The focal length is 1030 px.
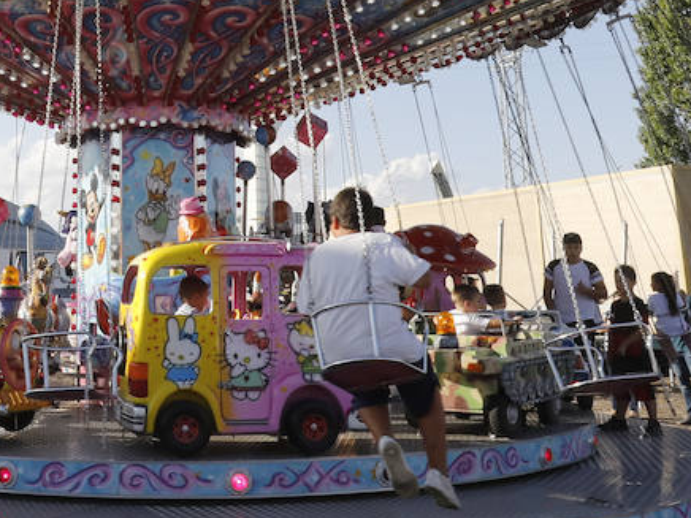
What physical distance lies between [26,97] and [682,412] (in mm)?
10051

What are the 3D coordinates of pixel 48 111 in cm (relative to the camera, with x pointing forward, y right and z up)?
(1234, -371, 183)

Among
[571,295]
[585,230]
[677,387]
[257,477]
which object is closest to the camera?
[257,477]

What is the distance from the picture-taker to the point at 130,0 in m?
10.3

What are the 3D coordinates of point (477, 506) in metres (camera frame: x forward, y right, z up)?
(6.73, 0.75, -1.47)

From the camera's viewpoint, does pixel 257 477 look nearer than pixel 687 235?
Yes

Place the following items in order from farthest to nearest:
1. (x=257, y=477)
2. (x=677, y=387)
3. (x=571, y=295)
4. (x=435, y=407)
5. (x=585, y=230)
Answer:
1. (x=585, y=230)
2. (x=677, y=387)
3. (x=571, y=295)
4. (x=257, y=477)
5. (x=435, y=407)

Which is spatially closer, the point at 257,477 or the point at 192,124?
the point at 257,477

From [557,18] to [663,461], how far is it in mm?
6586

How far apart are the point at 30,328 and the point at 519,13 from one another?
7198 millimetres

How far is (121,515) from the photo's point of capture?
247 inches

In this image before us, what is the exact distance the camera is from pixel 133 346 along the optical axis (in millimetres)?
7514

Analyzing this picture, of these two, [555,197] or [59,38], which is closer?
[59,38]

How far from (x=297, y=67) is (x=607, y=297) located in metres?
3.76

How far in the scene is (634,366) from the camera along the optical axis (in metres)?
11.3

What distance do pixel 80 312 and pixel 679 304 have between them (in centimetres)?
683

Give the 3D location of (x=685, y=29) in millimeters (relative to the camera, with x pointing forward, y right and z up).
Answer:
(11567, 3528, 2488)

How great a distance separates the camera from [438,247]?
879 centimetres

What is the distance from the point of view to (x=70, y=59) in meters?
11.7

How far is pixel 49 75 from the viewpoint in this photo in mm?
11325

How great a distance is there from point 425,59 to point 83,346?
7602 mm

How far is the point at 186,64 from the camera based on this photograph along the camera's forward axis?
11346 millimetres

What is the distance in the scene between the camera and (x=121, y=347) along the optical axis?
8108 millimetres
